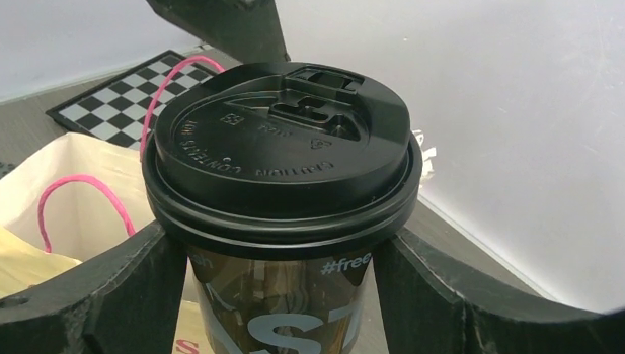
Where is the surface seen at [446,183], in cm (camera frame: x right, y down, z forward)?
(23.9, 1.2, 80.1)

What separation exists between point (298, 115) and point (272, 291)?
0.052 meters

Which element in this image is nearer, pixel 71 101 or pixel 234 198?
pixel 234 198

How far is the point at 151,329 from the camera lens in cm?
10.5

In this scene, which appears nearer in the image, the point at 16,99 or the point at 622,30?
the point at 622,30

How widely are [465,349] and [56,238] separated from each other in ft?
1.292

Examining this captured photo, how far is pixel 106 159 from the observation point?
0.370 metres

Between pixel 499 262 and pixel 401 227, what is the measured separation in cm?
71.4

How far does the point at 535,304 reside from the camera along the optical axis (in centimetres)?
7.5

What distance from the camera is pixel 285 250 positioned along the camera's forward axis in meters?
0.105

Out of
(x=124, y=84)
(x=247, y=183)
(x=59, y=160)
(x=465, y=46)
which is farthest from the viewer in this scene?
(x=124, y=84)

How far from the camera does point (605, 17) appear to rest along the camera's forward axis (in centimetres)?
55.7

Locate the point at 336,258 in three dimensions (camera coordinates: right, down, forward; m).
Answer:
(0.006, 0.021, 0.115)

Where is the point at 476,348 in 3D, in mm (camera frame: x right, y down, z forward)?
(26, 27, 70)

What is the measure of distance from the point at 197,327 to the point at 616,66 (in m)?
0.590

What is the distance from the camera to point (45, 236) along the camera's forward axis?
1.166 feet

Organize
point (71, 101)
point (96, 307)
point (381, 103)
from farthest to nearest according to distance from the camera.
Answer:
point (71, 101)
point (381, 103)
point (96, 307)

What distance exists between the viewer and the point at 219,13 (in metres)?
0.193

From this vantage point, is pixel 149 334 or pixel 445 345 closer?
pixel 445 345

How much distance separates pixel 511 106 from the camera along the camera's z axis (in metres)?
0.674

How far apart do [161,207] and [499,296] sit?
0.080 m

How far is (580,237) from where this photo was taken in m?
0.682

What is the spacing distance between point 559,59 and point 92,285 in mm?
671
